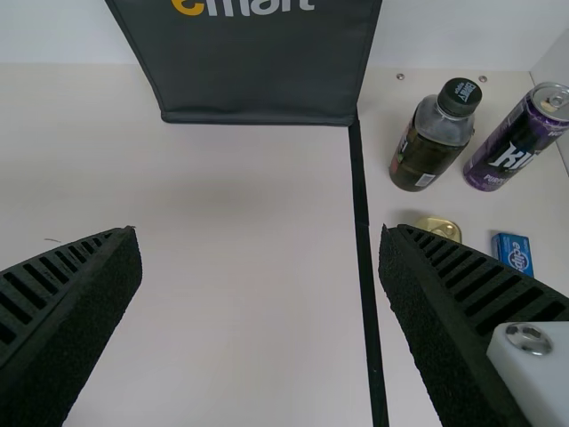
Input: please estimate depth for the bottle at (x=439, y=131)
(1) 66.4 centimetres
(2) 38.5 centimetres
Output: 2
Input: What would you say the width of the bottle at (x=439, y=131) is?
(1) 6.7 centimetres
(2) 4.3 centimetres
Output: 1
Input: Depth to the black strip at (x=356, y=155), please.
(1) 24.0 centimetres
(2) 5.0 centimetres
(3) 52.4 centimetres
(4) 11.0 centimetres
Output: 3
